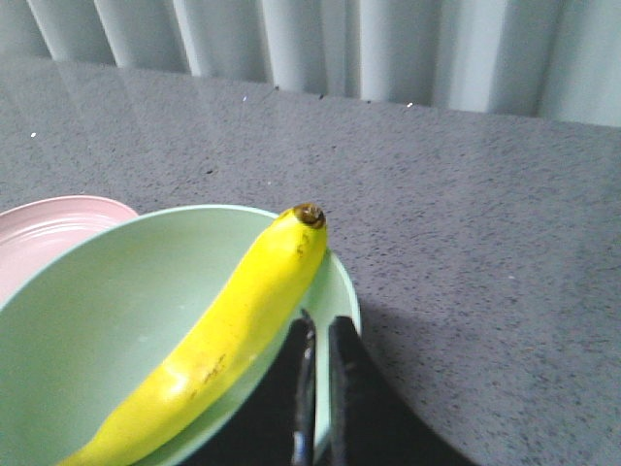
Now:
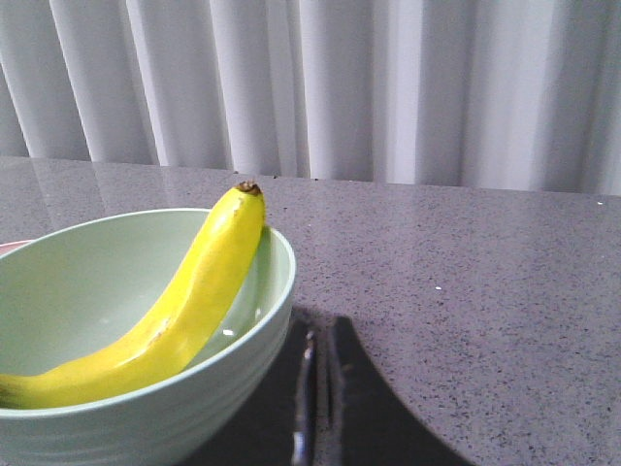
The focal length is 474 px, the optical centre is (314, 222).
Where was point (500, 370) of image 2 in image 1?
[580, 403]
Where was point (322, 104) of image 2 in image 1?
[380, 12]
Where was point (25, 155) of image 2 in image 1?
[47, 56]
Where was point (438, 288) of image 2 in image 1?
[510, 278]
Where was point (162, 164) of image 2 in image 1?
[194, 73]
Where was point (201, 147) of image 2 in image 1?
[236, 56]
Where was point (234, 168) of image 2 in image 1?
[274, 82]
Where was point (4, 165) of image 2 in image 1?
[27, 70]
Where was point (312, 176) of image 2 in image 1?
[364, 96]
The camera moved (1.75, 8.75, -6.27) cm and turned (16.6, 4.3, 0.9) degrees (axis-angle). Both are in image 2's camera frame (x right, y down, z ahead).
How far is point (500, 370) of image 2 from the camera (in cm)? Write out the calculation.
Same point in image 1: (580, 403)
Lens distortion: small
With the camera's turn undone = (580, 403) rotated by (-16.6, -4.3, -0.9) degrees = (579, 568)
Shift in y = 568 - 370 = 198 px
Pixels from centre = 568 - 222 = 346 px
Depth = (focal length * move down - pixels from centre * move ahead) / shift = (474 * 8.75 - 346 * (-6.27)) / 198 = (4147.5 - (-2169.42)) / 198 = 6316.92 / 198 = 31.9 cm
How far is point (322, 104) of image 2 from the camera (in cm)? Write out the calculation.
Same point in image 1: (380, 12)
Lens distortion: small
With the camera's turn undone = (380, 12) rotated by (-16.6, -4.3, -0.9) degrees = (338, 162)
Shift in y = 162 - 104 = 58 px
Pixels from centre = 162 - 222 = -60 px
Depth = (focal length * move down - pixels from centre * move ahead) / shift = (474 * 8.75 - (-60) * (-6.27)) / 58 = (4147.5 - 376.2) / 58 = 3771.3 / 58 = 65.0 cm
